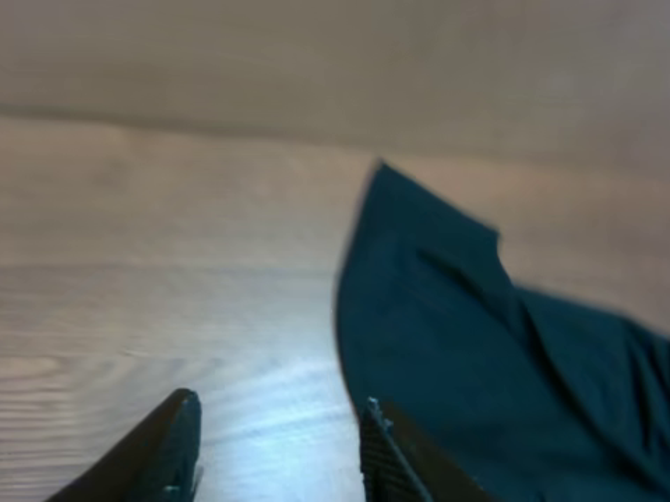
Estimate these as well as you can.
Tool tip moves 500 mm along its heading. Still short of the cloth at (566, 403) afterwards? (yes/no)
No.
If I wanted my jaws lined up with the cloth at (566, 403), how far would I slide sideways?
266 mm right.
